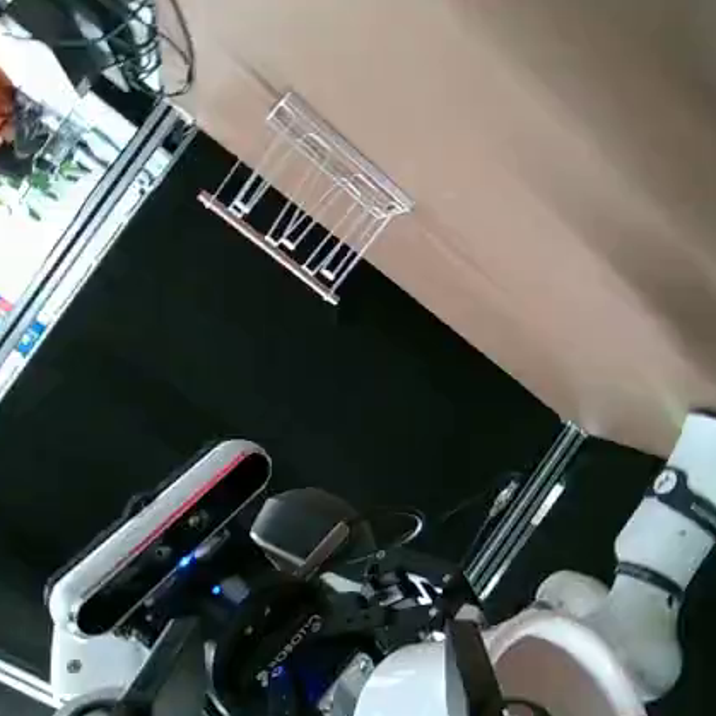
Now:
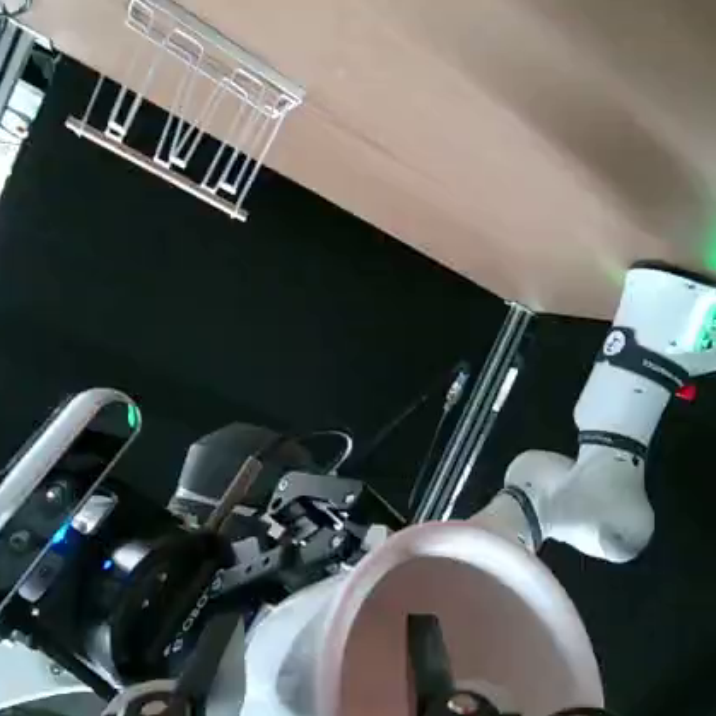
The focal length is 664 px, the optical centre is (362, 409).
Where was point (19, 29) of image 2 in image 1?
[170, 107]
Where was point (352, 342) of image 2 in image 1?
[408, 431]
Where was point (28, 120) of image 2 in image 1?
[151, 177]
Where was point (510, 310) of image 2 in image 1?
[564, 428]
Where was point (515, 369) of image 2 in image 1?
[560, 487]
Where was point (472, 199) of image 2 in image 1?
[548, 322]
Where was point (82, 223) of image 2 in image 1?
[183, 277]
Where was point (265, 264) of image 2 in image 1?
[340, 343]
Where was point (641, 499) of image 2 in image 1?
[671, 641]
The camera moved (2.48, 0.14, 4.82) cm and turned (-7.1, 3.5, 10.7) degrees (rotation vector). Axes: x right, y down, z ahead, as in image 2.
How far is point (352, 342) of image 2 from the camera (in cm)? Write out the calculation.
Match in image 1: (408, 431)
Lens distortion: small
With the camera's turn undone = (408, 431) rotated by (7.1, -3.5, -10.7) degrees = (363, 344)
Shift in x = 363 - 352 = 11 px
Pixels from centre = 363 - 362 = 1 px
Depth = (focal length * move right - pixels from centre * move ahead) / shift = (664 * 2.48 - 1 * 4.82) / 11 = (1646.72 - 4.82) / 11 = 1641.9 / 11 = 149.3 cm
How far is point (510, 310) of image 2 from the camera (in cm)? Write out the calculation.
Match in image 1: (564, 428)
Lens distortion: small
With the camera's turn undone = (564, 428) rotated by (7.1, -3.5, -10.7) degrees = (514, 312)
Shift in x = 514 - 510 = 4 px, too small to triangulate
Depth ≈ 160.3 cm
